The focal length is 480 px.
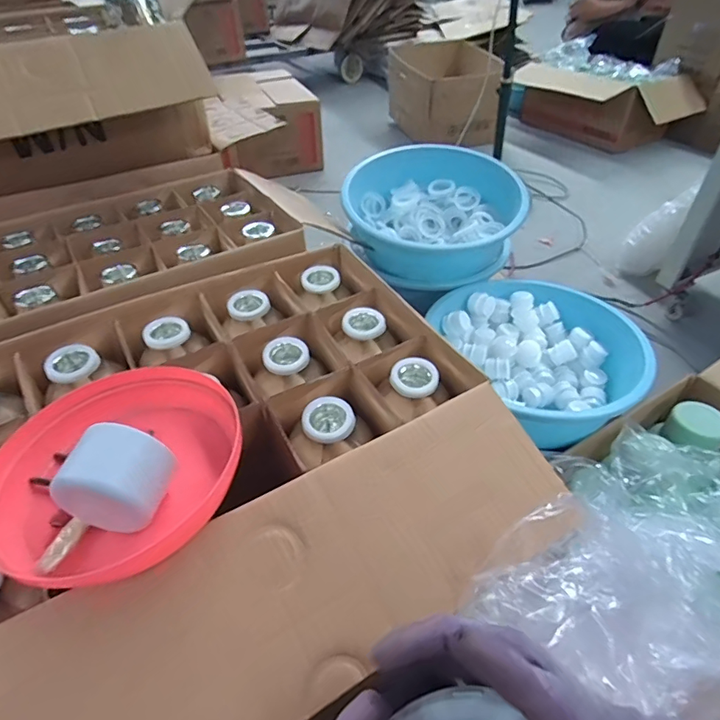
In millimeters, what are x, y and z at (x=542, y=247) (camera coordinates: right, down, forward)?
(663, -407, 1723)

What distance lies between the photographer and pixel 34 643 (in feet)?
1.25

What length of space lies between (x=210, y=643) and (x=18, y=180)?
930 millimetres

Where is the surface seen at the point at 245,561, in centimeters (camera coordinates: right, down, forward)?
(-10.2, 18.0, 42.4)

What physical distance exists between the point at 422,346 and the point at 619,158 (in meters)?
2.36

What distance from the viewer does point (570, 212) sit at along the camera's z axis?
194.7 centimetres

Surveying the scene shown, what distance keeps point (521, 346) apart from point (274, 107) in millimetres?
1684

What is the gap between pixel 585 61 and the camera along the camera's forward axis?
234.2 centimetres

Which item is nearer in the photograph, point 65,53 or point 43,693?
point 43,693

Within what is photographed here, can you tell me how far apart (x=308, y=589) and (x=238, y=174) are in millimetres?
871

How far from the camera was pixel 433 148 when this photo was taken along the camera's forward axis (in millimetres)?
1032

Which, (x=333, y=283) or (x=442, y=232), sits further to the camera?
(x=442, y=232)

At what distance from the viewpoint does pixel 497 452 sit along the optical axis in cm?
51.5

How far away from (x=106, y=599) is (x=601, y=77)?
285.8 cm

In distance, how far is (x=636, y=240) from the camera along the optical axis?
1.61 m

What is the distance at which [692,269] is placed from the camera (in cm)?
139.6

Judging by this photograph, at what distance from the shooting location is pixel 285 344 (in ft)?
2.03

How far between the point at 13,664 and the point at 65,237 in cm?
69.9

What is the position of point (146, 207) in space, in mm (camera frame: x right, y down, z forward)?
(-411, -293, 916)

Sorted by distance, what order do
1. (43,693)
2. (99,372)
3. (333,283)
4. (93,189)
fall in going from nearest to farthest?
(43,693) → (99,372) → (333,283) → (93,189)

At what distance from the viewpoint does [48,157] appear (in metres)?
0.91

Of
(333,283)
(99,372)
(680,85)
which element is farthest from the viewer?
(680,85)
